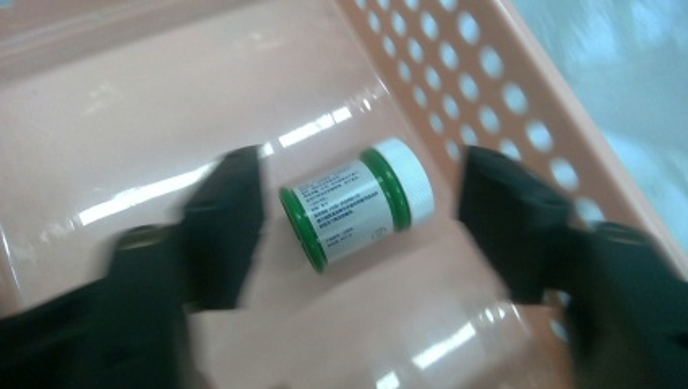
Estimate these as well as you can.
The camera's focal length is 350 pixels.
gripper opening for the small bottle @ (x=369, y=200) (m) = 0.035
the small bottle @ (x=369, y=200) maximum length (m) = 0.060
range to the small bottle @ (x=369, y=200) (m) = 0.144
